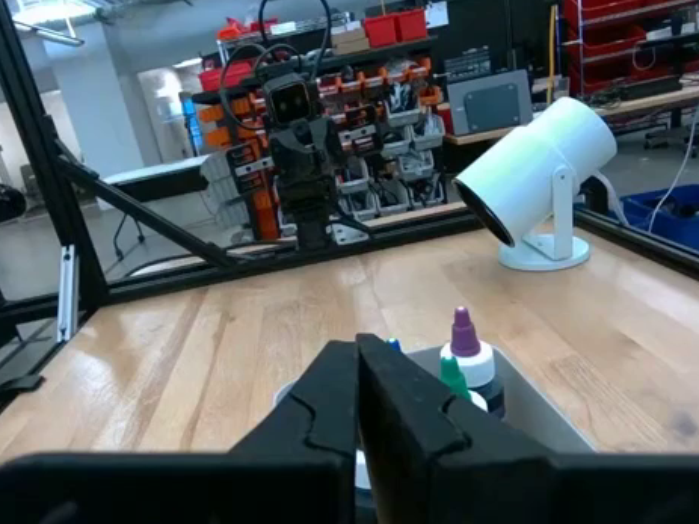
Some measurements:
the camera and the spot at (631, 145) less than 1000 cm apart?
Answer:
yep
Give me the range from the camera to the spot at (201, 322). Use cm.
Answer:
62.0 cm
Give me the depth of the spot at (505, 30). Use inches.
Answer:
156.8 in
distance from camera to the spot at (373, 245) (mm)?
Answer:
763 mm
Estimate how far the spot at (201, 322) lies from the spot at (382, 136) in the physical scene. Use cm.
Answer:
176.6 cm
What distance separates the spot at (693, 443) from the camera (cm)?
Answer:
31.4 cm
